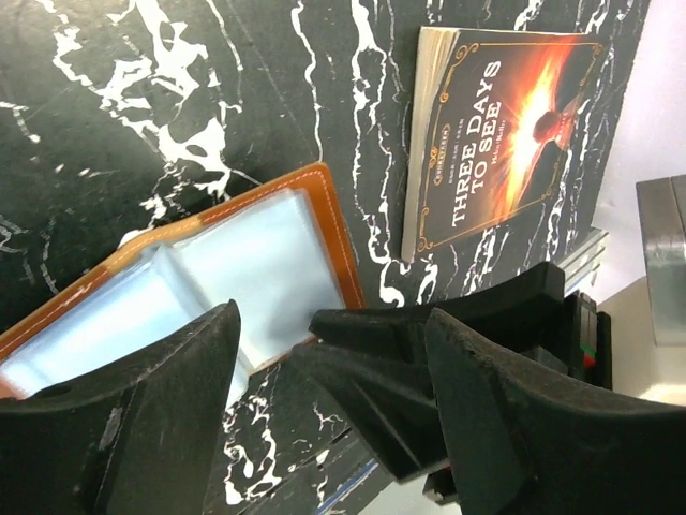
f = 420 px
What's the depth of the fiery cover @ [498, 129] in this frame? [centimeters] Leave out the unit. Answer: 29.7
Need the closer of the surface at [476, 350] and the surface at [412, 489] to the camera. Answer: surface at [476, 350]
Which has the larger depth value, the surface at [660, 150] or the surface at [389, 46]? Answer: surface at [660, 150]
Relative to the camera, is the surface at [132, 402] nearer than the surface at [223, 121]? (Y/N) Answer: Y
